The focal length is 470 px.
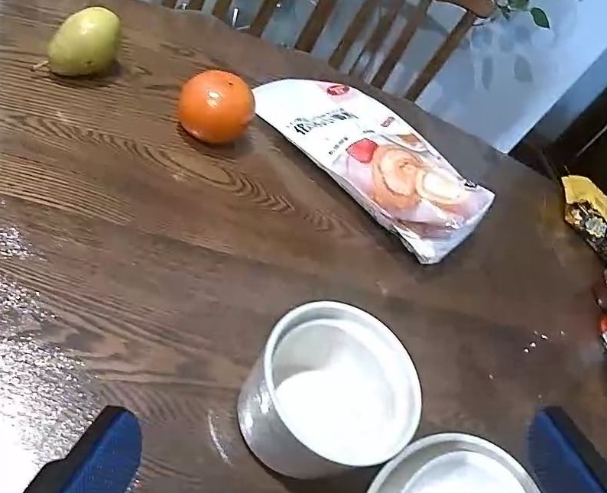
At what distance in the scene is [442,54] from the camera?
1.13 m

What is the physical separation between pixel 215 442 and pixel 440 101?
1.46 m

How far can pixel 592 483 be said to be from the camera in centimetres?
7.3

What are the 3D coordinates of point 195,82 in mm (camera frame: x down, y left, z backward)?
(-124, 83, -334)

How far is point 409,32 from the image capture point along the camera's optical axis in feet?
3.65

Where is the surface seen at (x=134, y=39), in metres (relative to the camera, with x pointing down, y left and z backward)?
(-0.206, 0.170, -0.411)

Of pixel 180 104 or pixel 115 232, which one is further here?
pixel 180 104

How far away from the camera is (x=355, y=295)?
335mm

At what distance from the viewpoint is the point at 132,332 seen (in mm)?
242

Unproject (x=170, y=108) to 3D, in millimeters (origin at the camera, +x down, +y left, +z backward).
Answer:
(-116, 112, -371)

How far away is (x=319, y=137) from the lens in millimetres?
390

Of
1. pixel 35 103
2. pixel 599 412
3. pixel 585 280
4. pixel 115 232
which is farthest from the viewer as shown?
pixel 585 280

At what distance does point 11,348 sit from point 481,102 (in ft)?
5.11

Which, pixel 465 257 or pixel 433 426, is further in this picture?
pixel 465 257

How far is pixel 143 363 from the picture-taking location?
0.23 metres

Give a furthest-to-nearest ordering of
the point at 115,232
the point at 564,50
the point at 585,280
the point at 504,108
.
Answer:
the point at 504,108 → the point at 564,50 → the point at 585,280 → the point at 115,232

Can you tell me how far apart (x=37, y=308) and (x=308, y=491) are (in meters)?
0.18

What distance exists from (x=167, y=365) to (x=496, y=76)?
4.844 feet

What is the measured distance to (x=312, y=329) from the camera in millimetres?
234

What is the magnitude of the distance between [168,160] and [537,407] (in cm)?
36.2

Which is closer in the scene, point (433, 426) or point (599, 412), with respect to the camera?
point (433, 426)

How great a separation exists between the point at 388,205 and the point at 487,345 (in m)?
0.15

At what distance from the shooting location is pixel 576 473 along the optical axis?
0.262ft
